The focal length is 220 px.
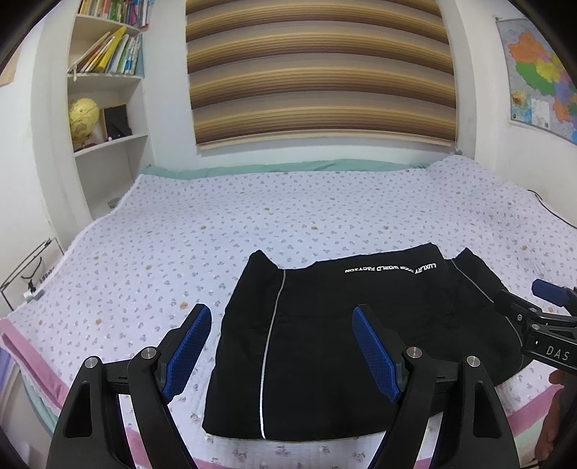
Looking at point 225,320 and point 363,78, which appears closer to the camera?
point 225,320

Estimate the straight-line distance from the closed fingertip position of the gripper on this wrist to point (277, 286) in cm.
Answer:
33.3

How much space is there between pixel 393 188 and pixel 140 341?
101.6 centimetres

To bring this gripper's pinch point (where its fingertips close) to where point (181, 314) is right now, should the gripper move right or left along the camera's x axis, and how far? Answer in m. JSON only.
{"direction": "left", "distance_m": 0.217}

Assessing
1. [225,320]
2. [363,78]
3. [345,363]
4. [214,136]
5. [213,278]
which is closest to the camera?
[345,363]

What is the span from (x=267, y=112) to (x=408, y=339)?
109.2 cm

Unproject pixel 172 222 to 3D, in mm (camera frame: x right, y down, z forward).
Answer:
(-433, -86, 792)

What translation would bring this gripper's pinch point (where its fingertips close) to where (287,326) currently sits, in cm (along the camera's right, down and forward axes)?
(0.8, 10.6, 23.6)

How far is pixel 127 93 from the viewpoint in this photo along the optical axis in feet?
2.896

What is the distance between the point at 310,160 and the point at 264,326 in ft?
3.169

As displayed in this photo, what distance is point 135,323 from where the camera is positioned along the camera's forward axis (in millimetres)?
400

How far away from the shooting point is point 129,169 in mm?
1169

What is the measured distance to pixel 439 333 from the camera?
0.302 metres

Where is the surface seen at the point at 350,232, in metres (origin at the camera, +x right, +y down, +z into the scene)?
(0.198, -0.036, 0.638)

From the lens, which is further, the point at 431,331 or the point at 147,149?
the point at 147,149

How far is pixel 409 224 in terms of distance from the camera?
65.6 centimetres

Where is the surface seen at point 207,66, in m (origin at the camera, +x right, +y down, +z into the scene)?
(-0.392, -0.919, 0.832)

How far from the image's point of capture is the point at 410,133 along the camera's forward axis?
3.103 ft

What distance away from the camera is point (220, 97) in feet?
3.064

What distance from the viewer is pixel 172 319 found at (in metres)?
0.413

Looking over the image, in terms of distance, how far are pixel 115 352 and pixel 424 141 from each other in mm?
1514

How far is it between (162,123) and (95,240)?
2.531 ft

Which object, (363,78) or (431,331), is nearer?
(431,331)

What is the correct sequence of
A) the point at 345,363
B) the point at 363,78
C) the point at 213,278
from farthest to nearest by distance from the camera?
the point at 363,78
the point at 213,278
the point at 345,363

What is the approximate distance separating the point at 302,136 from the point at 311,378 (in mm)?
1053

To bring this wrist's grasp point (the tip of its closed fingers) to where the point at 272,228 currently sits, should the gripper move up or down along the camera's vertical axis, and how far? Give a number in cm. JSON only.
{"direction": "up", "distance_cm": 8.3}

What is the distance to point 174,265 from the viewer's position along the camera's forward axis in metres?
0.568
